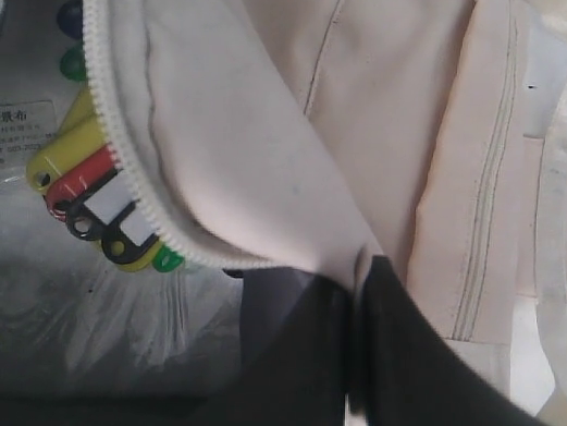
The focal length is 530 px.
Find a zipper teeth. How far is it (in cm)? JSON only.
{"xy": [472, 290], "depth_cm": 26.4}
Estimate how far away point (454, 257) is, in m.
0.265
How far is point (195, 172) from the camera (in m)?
0.106
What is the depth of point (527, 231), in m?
0.339
